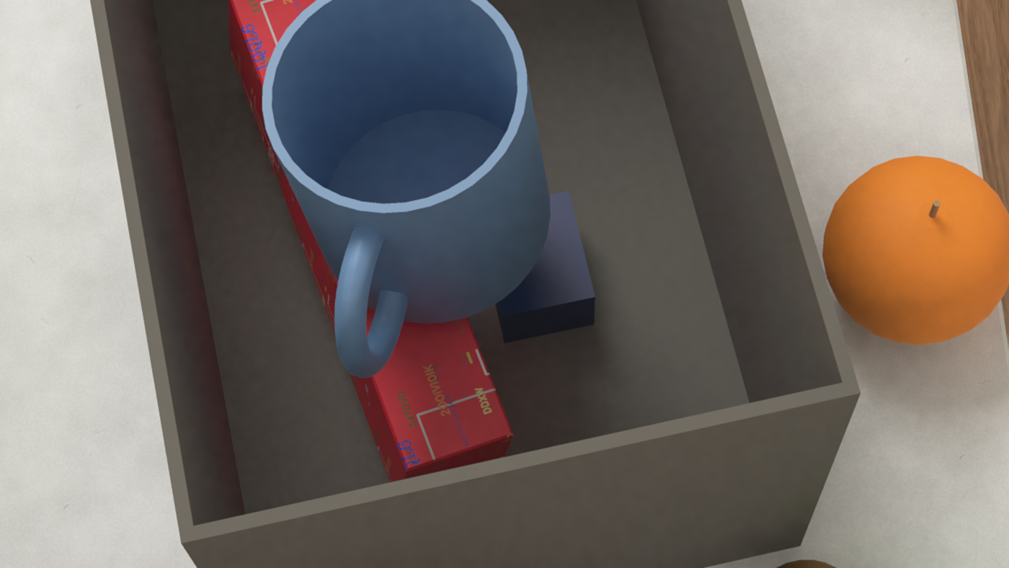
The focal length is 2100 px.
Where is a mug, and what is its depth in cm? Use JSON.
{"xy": [405, 140], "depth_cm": 74.6}
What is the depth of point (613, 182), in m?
0.819
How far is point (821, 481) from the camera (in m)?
0.688
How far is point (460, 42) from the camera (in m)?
0.693
